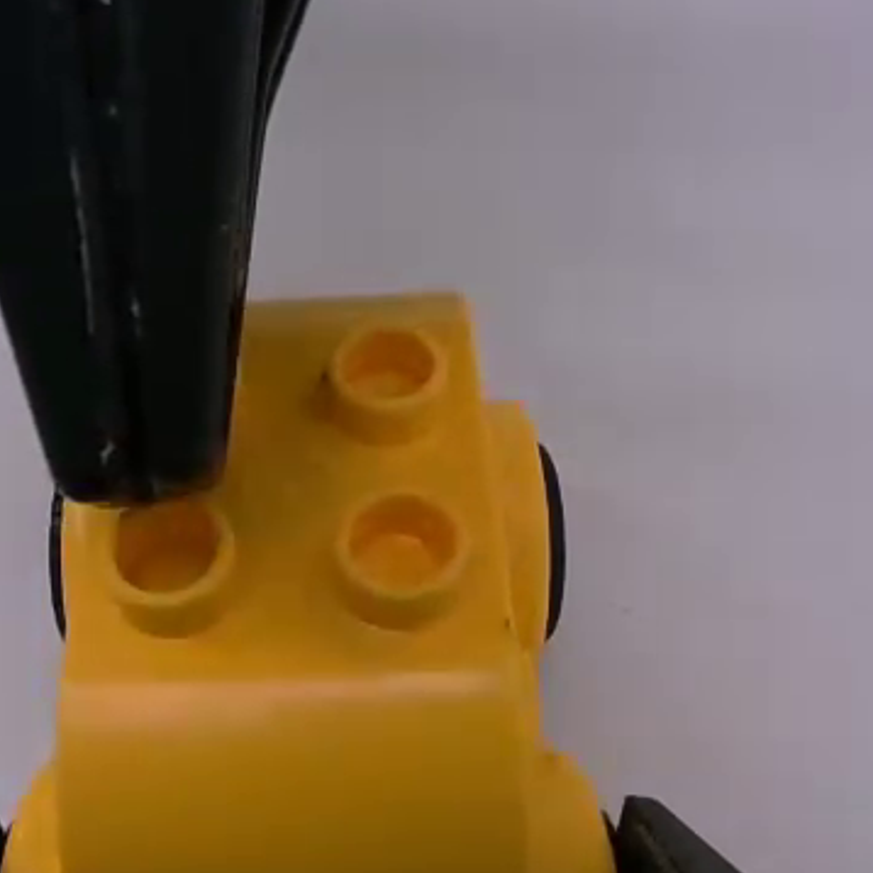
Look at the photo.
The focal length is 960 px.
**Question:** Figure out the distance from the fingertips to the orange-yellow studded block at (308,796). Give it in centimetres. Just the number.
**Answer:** 2.7

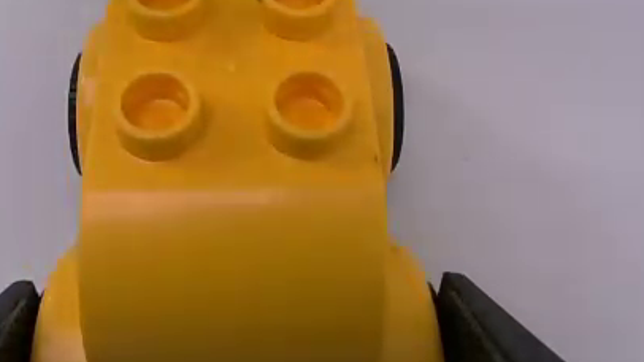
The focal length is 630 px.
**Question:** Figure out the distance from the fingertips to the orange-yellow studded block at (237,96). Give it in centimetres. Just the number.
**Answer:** 3.7

